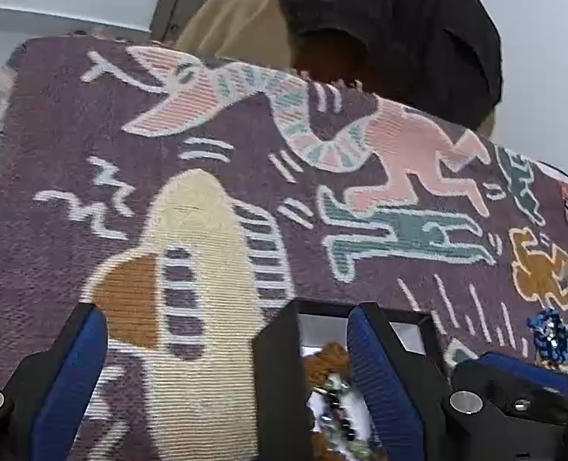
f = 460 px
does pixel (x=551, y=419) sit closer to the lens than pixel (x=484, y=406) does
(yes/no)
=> no
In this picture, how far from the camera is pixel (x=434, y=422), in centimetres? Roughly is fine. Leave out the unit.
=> 8
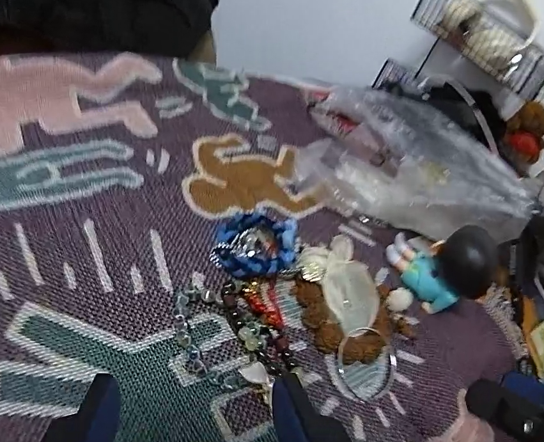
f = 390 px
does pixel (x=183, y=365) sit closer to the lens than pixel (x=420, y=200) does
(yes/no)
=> yes
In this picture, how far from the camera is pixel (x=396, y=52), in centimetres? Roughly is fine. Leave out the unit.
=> 85
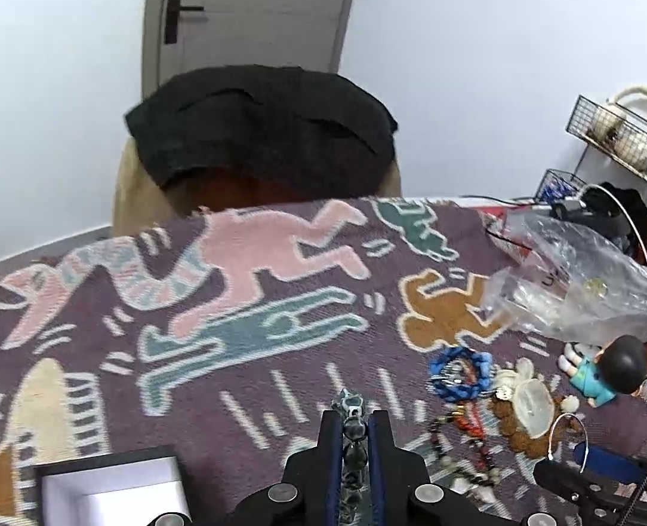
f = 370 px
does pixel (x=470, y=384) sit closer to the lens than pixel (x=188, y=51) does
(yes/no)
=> yes
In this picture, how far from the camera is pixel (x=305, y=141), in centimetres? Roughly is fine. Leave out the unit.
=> 60
